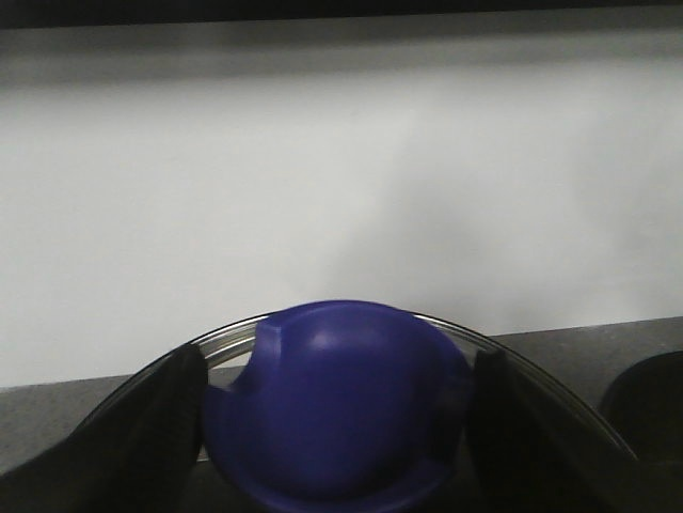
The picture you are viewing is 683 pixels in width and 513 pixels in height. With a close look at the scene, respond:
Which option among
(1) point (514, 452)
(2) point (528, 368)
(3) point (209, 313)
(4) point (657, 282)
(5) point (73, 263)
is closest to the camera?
(1) point (514, 452)

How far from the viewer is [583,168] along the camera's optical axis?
0.431 metres

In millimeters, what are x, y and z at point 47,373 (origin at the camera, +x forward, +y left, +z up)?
(466, 259, -121)

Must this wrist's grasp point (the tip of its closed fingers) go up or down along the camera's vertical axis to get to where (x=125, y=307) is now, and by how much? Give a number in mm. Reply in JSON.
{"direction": "down", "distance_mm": 27}

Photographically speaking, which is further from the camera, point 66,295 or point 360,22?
point 66,295

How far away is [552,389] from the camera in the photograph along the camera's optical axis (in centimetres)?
16.6

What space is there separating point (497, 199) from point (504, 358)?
346mm

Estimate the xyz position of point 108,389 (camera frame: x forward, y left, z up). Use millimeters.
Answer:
(463, 204, -134)

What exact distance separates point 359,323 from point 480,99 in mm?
296

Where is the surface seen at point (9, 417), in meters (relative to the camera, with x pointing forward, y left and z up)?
(0.439, 0.275, -0.150)

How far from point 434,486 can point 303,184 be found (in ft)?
1.060

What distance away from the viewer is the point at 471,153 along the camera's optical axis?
41.2 centimetres

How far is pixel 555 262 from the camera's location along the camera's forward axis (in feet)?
1.571

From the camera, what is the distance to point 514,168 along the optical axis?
0.423m

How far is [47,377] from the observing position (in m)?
0.468

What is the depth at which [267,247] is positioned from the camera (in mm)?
430

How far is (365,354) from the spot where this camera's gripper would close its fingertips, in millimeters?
21

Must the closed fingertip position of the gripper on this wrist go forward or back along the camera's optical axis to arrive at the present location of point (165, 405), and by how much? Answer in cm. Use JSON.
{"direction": "back", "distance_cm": 3.2}

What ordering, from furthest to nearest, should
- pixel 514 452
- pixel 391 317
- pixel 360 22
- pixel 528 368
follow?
1. pixel 360 22
2. pixel 528 368
3. pixel 391 317
4. pixel 514 452

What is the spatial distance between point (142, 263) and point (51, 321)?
0.313 feet

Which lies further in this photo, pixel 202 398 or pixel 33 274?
pixel 33 274

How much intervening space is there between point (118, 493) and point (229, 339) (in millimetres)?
124

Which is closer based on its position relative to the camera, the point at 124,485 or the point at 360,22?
the point at 124,485

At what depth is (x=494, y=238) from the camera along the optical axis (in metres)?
0.456

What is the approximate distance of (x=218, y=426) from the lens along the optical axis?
0.108 m

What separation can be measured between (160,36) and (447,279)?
0.985 ft

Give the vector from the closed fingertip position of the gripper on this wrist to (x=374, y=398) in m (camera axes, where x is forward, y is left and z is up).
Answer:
(0.012, -0.008, -0.006)
